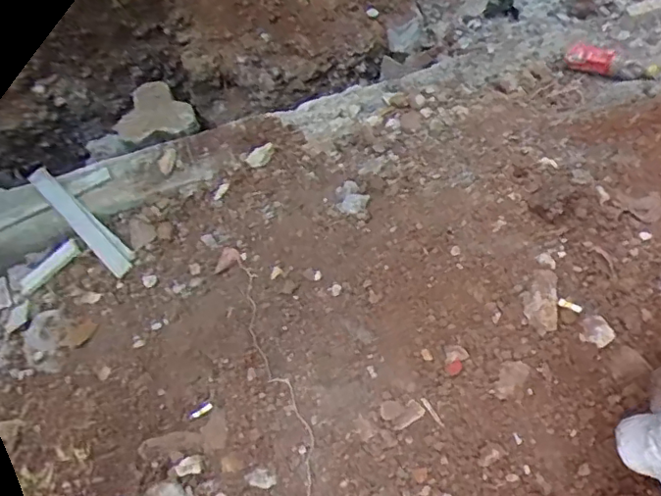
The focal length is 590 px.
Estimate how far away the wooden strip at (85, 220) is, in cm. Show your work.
Edges: (35, 170), (129, 270)
Actual size ≈ 31.4 cm
Size in pixels = √((129 − 35)² + (270 − 170)²) = 137 px
Depth = focal length × actual size / size in pixels = 590 × 31.4 / 137 = 135.2 cm
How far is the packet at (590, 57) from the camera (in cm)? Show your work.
Edges: (564, 53), (613, 63)
Actual size ≈ 11.2 cm
Size in pixels = √((613 − 564)² + (63 − 53)²) = 50 px
Depth = focal length × actual size / size in pixels = 590 × 11.2 / 50 = 132.2 cm
